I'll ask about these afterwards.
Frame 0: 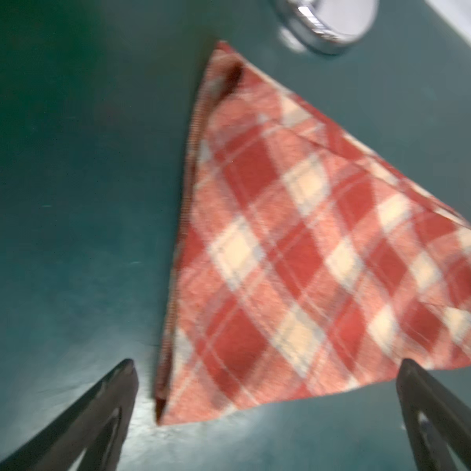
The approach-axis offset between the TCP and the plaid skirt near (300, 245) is 151 mm.
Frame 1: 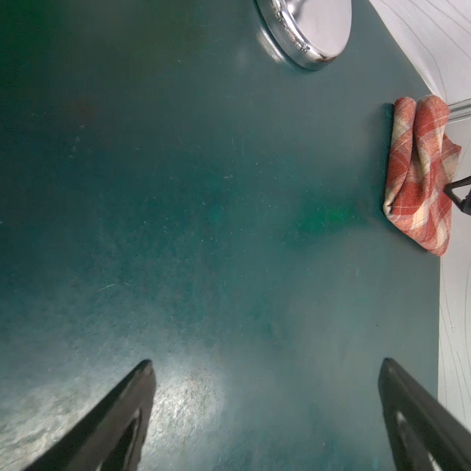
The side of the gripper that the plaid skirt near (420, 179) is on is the right.
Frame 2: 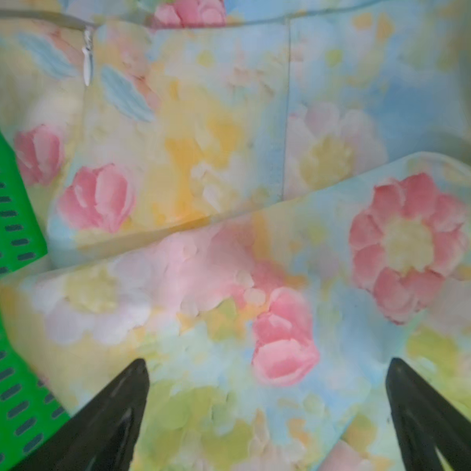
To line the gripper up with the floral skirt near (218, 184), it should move 25 mm to the left and 46 mm up.
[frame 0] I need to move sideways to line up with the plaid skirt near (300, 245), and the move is 31 mm to the right.
